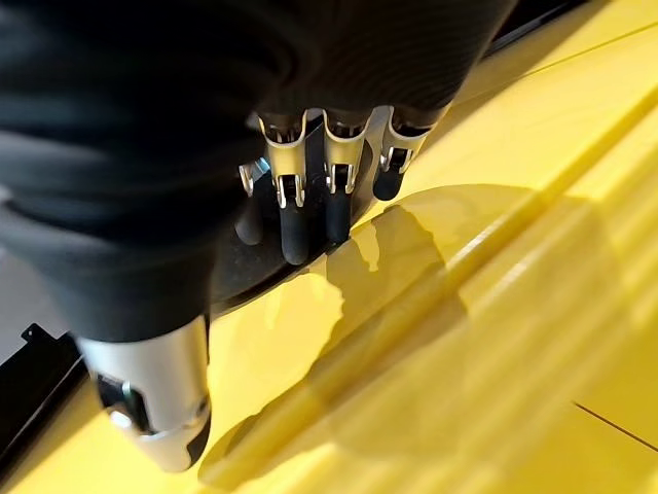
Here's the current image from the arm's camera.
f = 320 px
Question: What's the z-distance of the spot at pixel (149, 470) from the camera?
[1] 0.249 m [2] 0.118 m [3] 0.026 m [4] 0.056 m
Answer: [2] 0.118 m

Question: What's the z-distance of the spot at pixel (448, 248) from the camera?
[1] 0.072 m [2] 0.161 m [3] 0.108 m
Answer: [3] 0.108 m

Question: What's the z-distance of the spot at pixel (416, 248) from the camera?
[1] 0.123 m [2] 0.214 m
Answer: [1] 0.123 m

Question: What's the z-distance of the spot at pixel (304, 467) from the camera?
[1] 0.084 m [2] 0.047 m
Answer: [1] 0.084 m

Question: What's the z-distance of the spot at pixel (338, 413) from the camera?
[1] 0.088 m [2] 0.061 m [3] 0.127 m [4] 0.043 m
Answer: [1] 0.088 m

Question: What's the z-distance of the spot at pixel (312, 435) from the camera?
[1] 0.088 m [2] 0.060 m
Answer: [1] 0.088 m

